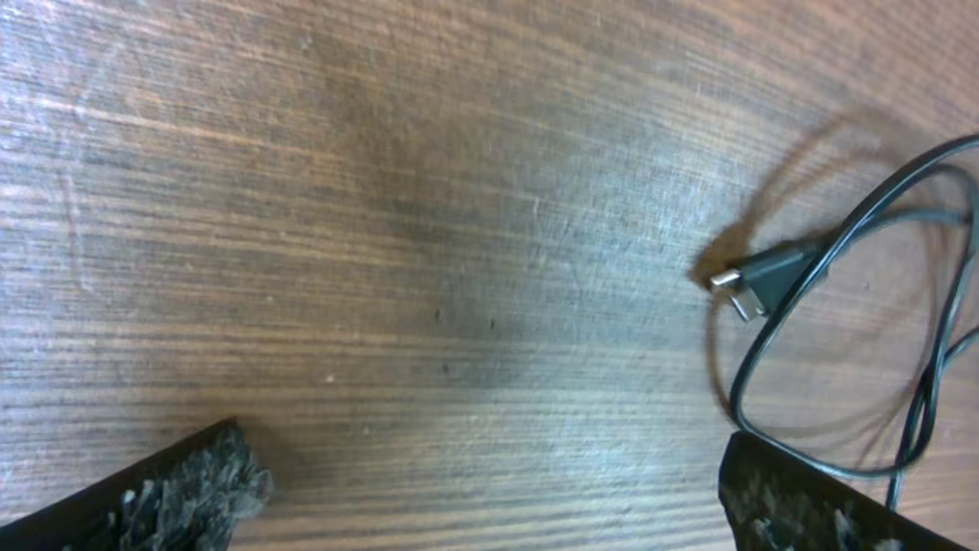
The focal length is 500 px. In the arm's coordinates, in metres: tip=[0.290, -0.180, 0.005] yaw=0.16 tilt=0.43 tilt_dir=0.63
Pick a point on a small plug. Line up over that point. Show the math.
Small plug: at (756, 280)
Spot straight below the gripper: (451, 400)
Gap right in the image ≈ 0.087 m
Gap up in the image ≈ 0.020 m
Image right, in the arm's axes = (cos(yaw), sin(yaw)) = (cos(0.16), sin(0.16)) = (0.987, 0.159)
Image up, in the arm's axes = (-sin(yaw), cos(yaw)) = (-0.159, 0.987)
Move = gap right · image right + gap up · image up = 0.087 · (0.987, 0.159) + 0.020 · (-0.159, 0.987) = (0.083, 0.034) m
Target = tip + move = (0.290, -0.180) + (0.083, 0.034) = (0.373, -0.146) m
Length of the move = √(0.083² + 0.034²) = 0.090 m
Lined up before moving (within 0.02 m)? 0.090 ≥ 0.02, so no
